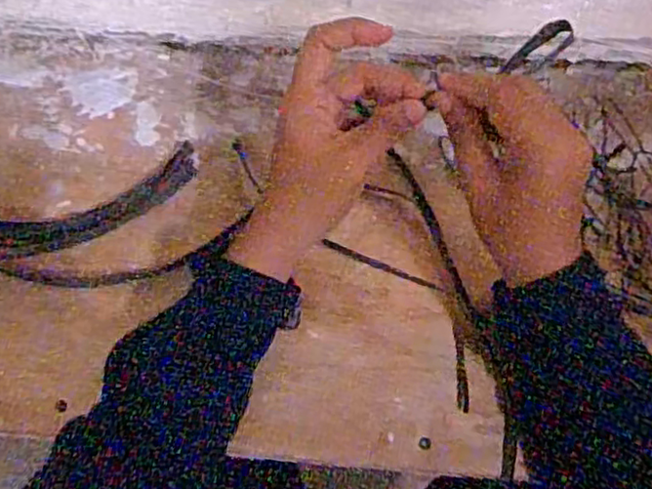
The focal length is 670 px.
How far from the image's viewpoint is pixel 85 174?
0.492 meters

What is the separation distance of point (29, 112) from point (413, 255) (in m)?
0.307

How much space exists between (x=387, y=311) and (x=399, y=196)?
8.1 centimetres

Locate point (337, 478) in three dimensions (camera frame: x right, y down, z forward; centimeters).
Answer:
(0.7, 14.5, 41.3)

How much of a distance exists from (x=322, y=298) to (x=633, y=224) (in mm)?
220

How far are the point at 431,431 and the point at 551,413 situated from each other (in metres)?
0.075

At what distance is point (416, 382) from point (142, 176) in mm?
245

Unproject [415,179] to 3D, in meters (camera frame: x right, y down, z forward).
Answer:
(0.062, -0.046, 0.467)

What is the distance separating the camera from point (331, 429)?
1.389 ft

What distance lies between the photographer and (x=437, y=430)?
42.1cm

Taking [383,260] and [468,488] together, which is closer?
[468,488]

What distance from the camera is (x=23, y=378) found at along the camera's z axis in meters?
0.448

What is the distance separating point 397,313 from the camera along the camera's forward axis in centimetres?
44.7

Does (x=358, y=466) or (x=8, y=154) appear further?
(x=8, y=154)

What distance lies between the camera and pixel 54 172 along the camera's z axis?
1.620 ft

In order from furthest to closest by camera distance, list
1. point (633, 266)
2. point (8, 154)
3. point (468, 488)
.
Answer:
point (8, 154) → point (633, 266) → point (468, 488)

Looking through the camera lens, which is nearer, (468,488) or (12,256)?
(468,488)

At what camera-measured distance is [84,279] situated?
1.522ft

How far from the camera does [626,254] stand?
1.496ft

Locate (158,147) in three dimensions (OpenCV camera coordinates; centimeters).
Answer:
(-12.4, -7.2, 49.7)

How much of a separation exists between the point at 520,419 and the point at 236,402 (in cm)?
17.7

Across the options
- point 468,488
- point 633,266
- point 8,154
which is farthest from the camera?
point 8,154

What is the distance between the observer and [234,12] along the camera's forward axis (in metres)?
0.476
